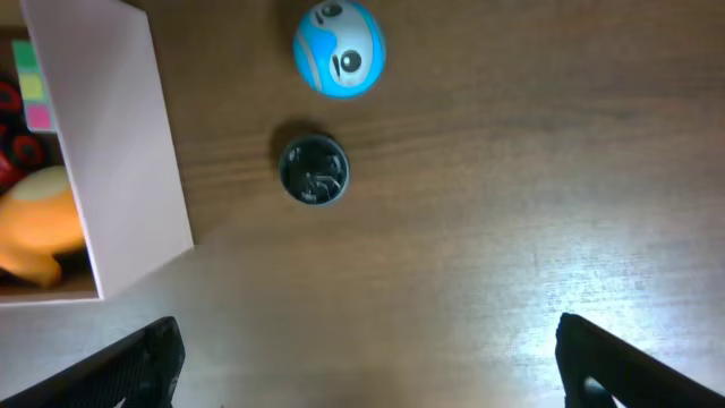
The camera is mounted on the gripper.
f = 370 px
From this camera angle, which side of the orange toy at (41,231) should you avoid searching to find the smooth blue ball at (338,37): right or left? Left
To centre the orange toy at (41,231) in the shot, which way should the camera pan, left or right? Left
